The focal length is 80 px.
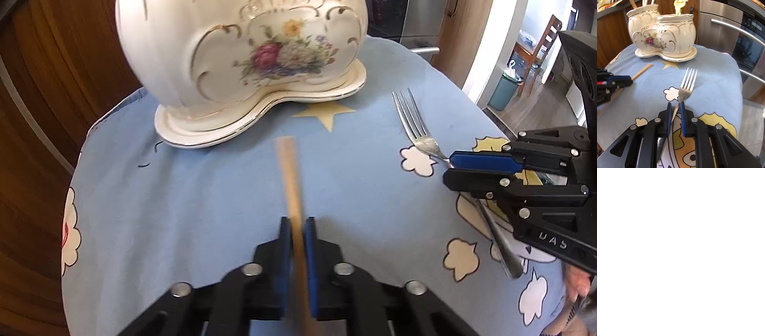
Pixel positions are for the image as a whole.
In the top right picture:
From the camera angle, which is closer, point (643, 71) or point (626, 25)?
point (643, 71)

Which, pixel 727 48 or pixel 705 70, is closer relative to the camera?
pixel 705 70

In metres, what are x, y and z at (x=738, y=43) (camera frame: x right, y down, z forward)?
(0.299, -0.208, 0.288)

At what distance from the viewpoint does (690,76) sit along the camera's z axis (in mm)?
167

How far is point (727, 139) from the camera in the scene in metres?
0.049

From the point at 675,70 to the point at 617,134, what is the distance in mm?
183

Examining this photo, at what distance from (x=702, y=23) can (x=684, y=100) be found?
36.1 cm

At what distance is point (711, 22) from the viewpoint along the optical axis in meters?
0.268

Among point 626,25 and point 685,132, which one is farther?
point 626,25

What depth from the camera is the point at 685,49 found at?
6.38 inches

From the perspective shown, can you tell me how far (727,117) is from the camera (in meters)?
0.112

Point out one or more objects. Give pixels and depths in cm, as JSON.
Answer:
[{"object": "chopstick", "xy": [643, 71], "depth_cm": 17.8}, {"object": "steel fork", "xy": [688, 84], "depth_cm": 15.5}]

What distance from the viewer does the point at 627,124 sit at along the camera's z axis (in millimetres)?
102

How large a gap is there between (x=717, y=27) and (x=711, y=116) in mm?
376

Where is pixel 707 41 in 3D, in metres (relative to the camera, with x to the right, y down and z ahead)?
(0.140, -0.220, 0.355)

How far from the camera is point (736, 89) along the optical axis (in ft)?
0.481

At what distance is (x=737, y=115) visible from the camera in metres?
0.113

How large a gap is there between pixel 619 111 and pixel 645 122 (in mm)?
63
